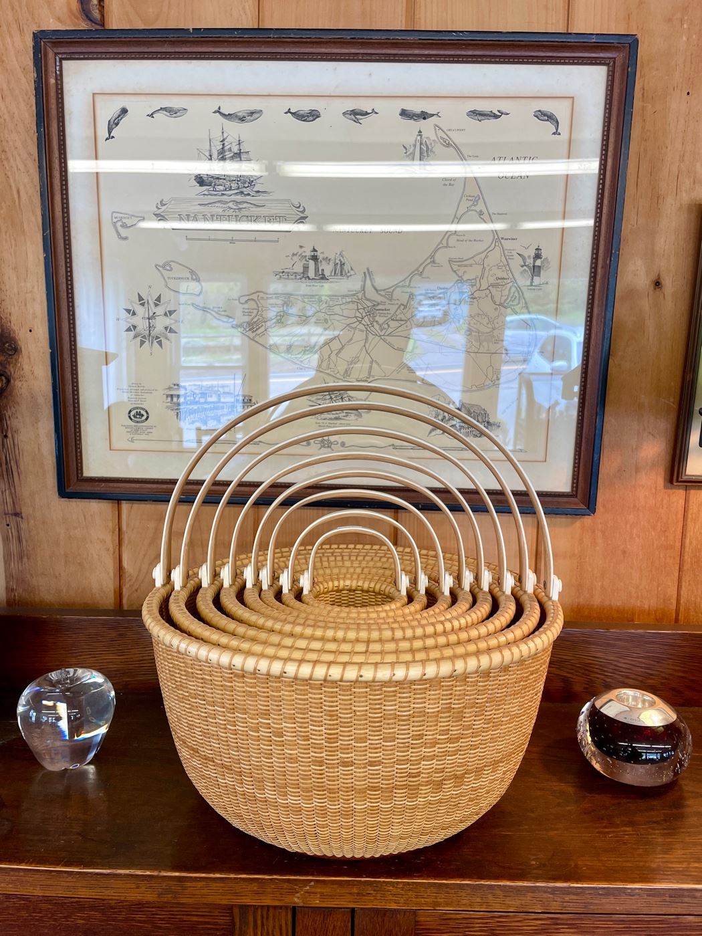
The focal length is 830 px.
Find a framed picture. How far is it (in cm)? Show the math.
Location: (330, 241)
Edge pixels: (49, 250), (620, 222)
Apparent span = √((620 − 49)² + (250 − 222)²) = 572 px
Physical span ≈ 55.9 cm
Distance from the camera = focal length × physical span / apparent span = 830 × 55.9 / 572 = 81.1 cm
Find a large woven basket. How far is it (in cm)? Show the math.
Location: (349, 684)
Edge pixels: (158, 673), (540, 692)
Apparent span = √((540 − 158)² + (692 − 673)²) = 382 px
Physical span ≈ 27.5 cm
Distance from the camera = focal length × physical span / apparent span = 830 × 27.5 / 382 = 59.8 cm
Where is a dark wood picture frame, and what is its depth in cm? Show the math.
Location: (329, 48)
Edge pixels: (44, 212), (620, 188)
Apparent span = √((620 − 44)² + (212 − 188)²) = 576 px
Physical span ≈ 55.1 cm
Distance from the camera = focal length × physical span / apparent span = 830 × 55.1 / 576 = 79.4 cm
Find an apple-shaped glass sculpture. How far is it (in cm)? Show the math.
Location: (65, 716)
Edge pixels: (40, 763), (91, 669)
Apparent span = √((91 − 40)² + (763 − 669)²) = 107 px
Physical span ≈ 9.3 cm
Distance from the camera = focal length × physical span / apparent span = 830 × 9.3 / 107 = 72.1 cm
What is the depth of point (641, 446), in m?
0.856
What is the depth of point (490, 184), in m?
0.800
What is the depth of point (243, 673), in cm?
57.2
